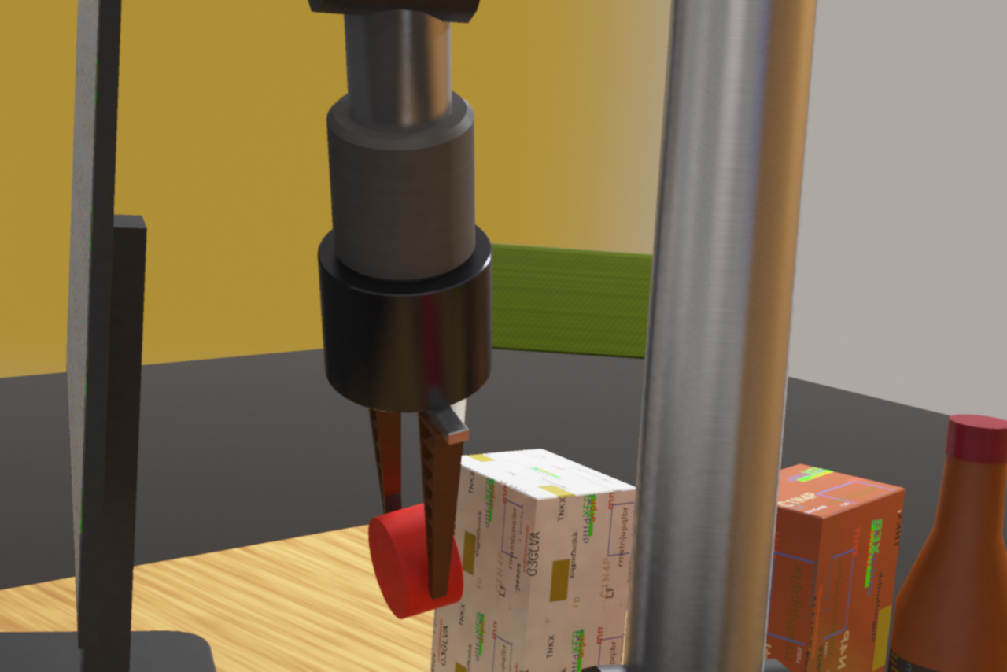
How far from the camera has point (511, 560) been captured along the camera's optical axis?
96.9 centimetres

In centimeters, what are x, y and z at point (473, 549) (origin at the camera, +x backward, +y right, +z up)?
(-100.0, -1.6, -11.6)

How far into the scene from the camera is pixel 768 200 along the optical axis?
0.527 metres

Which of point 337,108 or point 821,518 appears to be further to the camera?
point 821,518

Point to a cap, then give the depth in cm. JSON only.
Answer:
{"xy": [408, 563], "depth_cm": 85.7}

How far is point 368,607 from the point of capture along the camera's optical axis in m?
1.256

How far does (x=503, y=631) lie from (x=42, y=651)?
0.995ft

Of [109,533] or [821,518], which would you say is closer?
[821,518]

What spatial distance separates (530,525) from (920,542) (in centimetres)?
371.9

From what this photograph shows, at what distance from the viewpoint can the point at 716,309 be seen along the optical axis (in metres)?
0.529

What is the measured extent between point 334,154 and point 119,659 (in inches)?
15.32

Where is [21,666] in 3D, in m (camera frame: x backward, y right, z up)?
(-1.075, -0.281, -0.193)

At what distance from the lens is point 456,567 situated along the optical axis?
2.841 ft

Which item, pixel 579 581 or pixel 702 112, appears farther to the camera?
pixel 579 581

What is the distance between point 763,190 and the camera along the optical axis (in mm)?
526

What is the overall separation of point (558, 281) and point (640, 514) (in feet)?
7.571

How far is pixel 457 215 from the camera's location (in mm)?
758

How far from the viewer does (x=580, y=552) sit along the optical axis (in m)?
0.971
